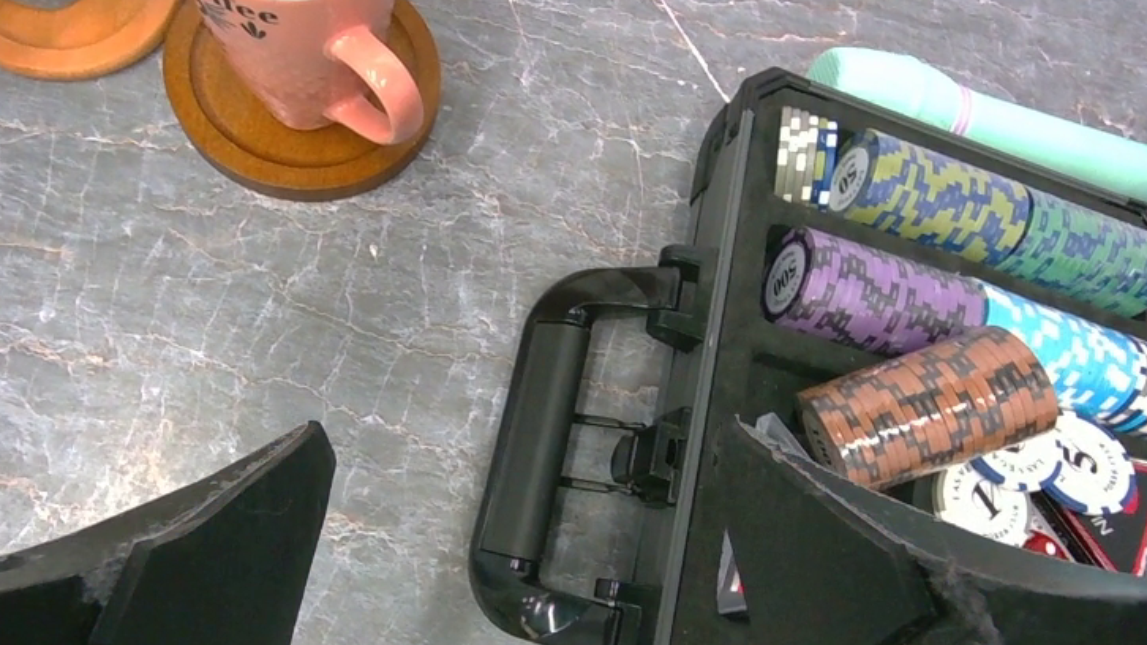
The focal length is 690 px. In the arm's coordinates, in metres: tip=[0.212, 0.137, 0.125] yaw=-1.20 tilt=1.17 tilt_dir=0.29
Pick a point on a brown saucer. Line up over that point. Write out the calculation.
Brown saucer: pixel (78, 41)
Where the gripper would land: (466, 486)
Offset right in the image: about -0.159 m
Offset up in the image: about 0.169 m
Image right, in the arm's axes = (cos(yaw), sin(yaw)) = (cos(-1.20), sin(-1.20)) = (0.362, -0.932)
Image up, in the arm's axes = (-sin(yaw), cos(yaw)) = (0.932, 0.362)
Move = offset right * image right + offset up * image up = -0.159 * (0.362, -0.932) + 0.169 * (0.932, 0.362) = (0.100, 0.209) m
Target = tip + move = (0.212, 0.137) + (0.100, 0.209) = (0.312, 0.346) m
Distance to move = sqrt(0.100^2 + 0.209^2) = 0.232 m
Lined up to begin with (within 0.02 m)? 0.232 >= 0.02, so no
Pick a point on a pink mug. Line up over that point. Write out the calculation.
Pink mug: pixel (297, 27)
Where the gripper would land: (466, 486)
Offset right in the image: about -0.062 m
Offset up in the image: about 0.125 m
Image right, in the arm's axes = (cos(yaw), sin(yaw)) = (cos(-1.20), sin(-1.20)) = (0.362, -0.932)
Image up, in the arm's axes = (-sin(yaw), cos(yaw)) = (0.932, 0.362)
Move = offset right * image right + offset up * image up = -0.062 * (0.362, -0.932) + 0.125 * (0.932, 0.362) = (0.094, 0.103) m
Target = tip + move = (0.212, 0.137) + (0.094, 0.103) = (0.306, 0.240) m
Distance to move = sqrt(0.094^2 + 0.103^2) = 0.139 m
Lined up to begin with (within 0.02 m)? 0.139 >= 0.02, so no
